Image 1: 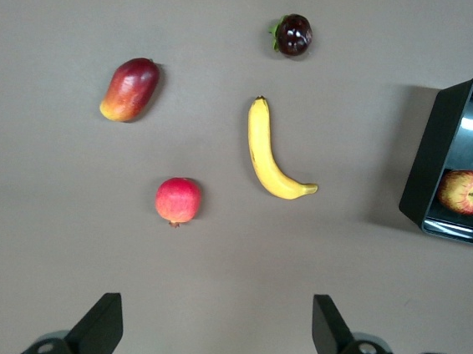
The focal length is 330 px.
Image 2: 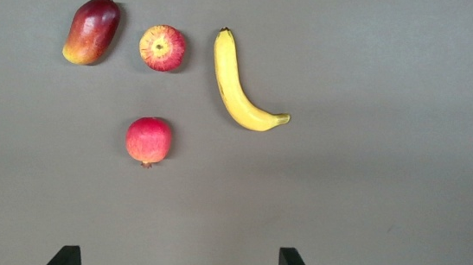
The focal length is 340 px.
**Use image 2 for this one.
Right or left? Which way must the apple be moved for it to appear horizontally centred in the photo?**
Right.

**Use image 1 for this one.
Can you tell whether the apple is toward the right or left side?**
Right.

